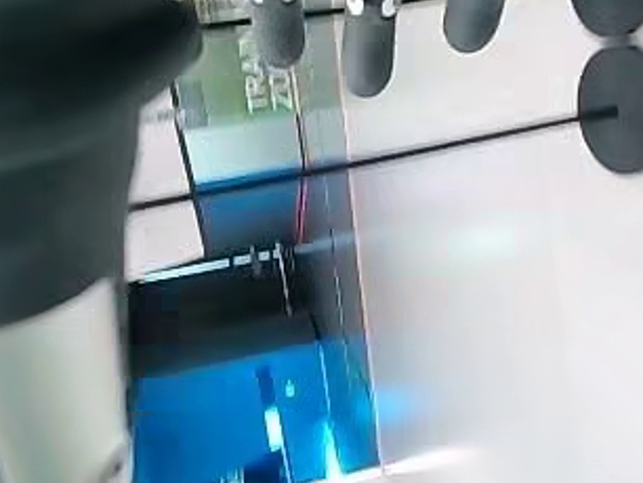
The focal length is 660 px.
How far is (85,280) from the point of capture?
0.301ft

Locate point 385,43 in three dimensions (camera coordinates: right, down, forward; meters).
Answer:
(0.019, -0.058, 0.192)

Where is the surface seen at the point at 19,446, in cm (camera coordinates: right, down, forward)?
(-4.4, 3.0, 9.7)

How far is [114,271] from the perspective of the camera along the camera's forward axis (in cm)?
9.8

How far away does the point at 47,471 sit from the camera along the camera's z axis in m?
0.10

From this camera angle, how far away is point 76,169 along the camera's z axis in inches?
2.97

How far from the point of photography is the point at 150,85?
0.232 ft

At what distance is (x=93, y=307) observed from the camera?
95 millimetres

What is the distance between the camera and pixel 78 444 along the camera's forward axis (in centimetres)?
10.2

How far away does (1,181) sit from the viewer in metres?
0.07

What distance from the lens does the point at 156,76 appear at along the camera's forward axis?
7.0 cm
